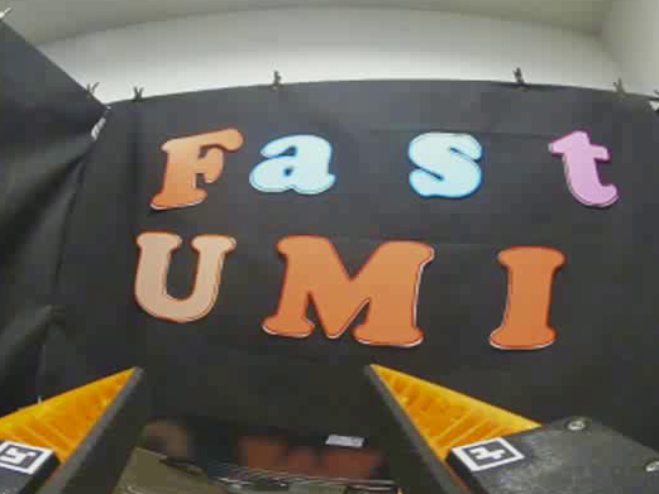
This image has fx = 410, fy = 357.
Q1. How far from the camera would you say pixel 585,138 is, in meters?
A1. 0.867

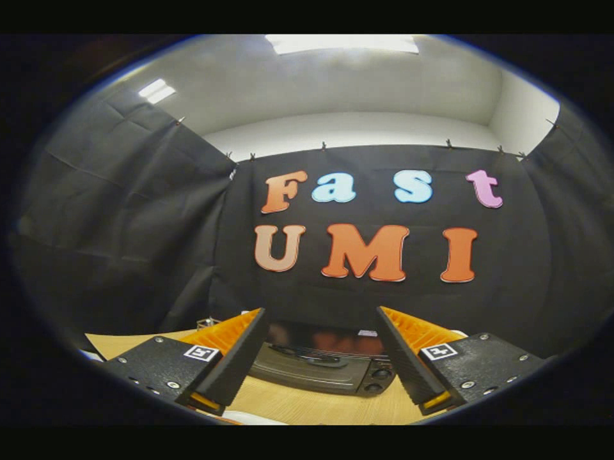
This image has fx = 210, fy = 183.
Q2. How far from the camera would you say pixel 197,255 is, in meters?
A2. 1.078

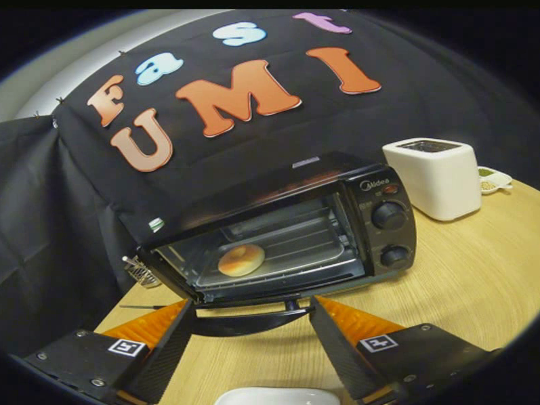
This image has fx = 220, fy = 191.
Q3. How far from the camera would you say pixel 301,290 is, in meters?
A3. 0.273

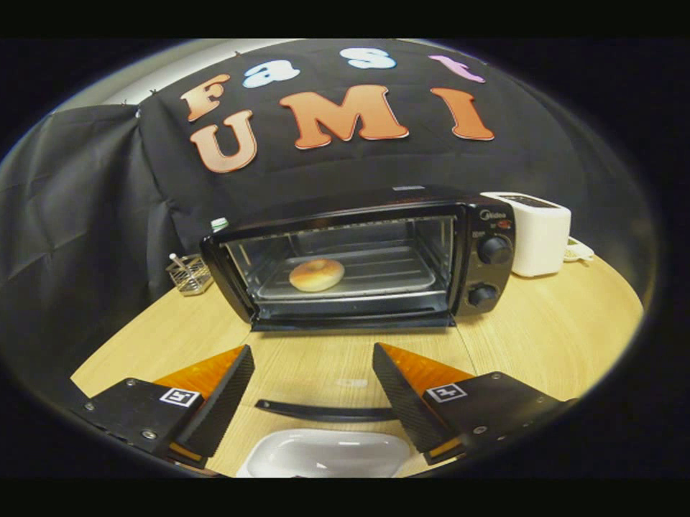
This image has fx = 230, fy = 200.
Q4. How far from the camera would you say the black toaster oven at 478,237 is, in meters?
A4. 0.213

